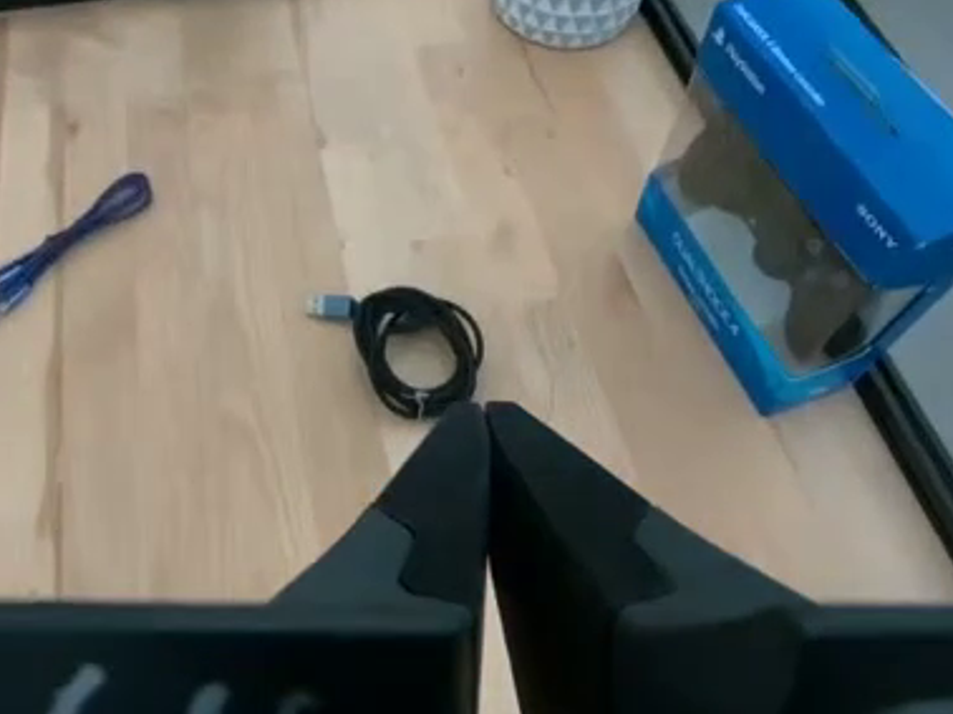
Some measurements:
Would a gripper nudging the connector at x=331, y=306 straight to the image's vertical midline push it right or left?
right
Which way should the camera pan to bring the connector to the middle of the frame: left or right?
left
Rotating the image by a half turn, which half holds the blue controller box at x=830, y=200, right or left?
left
